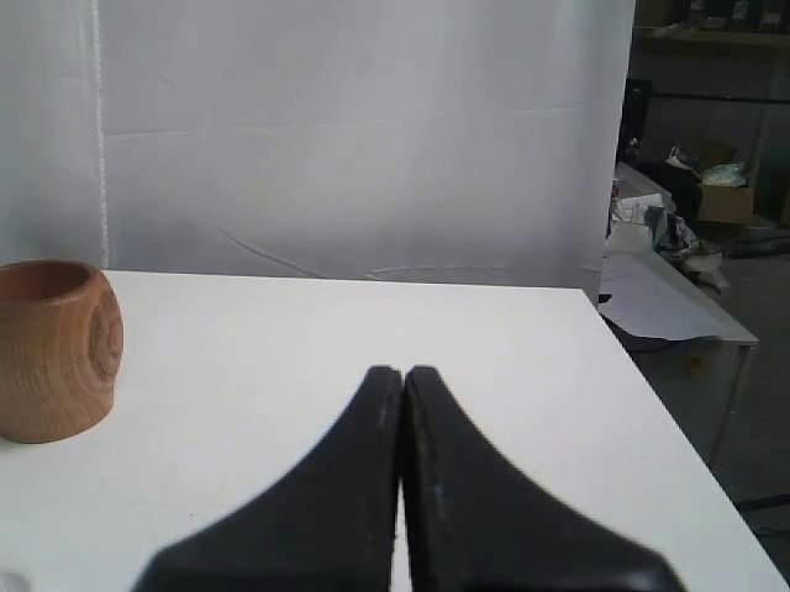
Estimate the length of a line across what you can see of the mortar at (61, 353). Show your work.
True size ~ 13.0 cm
Opposite edges: (61, 262), (61, 439)
Size in the image = 439 - 262 = 177 px
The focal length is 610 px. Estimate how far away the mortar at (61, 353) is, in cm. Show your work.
Distance from the camera = focal length * true size / size in the image = 610 * 13.0 / 177 = 44.8 cm
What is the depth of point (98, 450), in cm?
43.4
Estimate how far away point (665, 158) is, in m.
3.299
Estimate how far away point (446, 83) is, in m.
0.749
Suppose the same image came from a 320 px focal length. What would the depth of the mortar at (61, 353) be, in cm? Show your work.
Distance from the camera = focal length * true size / size in the image = 320 * 13.0 / 177 = 23.5 cm
